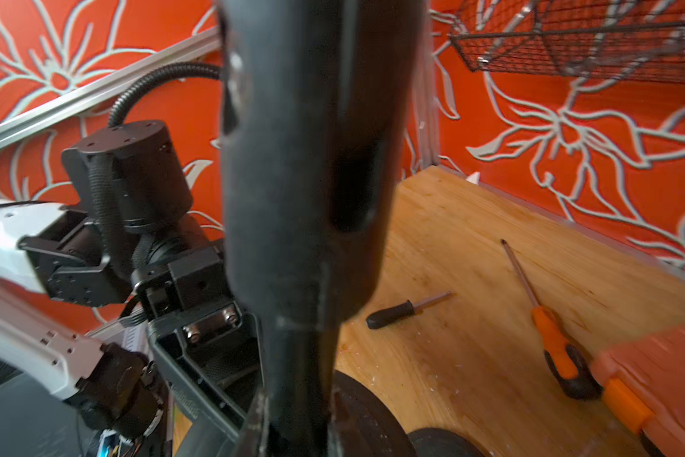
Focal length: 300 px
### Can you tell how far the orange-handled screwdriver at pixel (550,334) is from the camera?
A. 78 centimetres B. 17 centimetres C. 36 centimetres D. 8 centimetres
C

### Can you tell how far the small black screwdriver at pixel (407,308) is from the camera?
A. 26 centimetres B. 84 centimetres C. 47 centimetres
C

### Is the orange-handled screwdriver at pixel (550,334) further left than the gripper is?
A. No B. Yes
A

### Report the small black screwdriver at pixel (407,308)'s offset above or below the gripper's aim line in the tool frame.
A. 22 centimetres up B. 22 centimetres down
B

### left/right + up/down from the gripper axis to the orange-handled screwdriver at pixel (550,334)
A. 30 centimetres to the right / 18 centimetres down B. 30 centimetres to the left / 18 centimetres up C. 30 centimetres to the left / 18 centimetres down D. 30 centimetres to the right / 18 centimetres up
A

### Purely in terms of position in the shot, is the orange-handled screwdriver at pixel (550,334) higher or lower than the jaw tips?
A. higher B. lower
A

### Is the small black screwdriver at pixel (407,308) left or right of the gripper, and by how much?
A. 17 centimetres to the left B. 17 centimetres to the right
B

